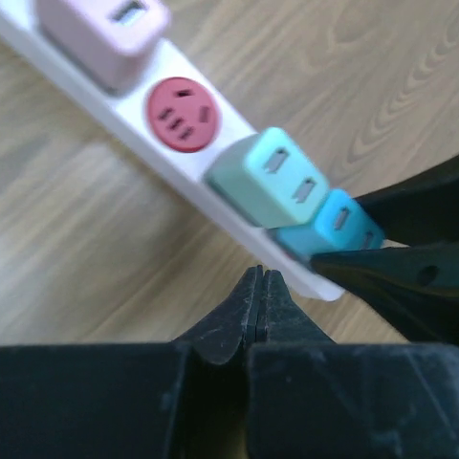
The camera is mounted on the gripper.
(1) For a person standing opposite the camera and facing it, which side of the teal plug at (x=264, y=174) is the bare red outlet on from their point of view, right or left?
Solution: right
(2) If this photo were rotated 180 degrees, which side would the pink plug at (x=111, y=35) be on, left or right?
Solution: right
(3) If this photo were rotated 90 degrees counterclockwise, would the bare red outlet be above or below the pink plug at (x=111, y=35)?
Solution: above
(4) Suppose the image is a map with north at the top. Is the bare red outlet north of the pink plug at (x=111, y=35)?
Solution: no
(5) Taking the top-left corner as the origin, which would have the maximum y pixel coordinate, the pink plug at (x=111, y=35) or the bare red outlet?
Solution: the bare red outlet
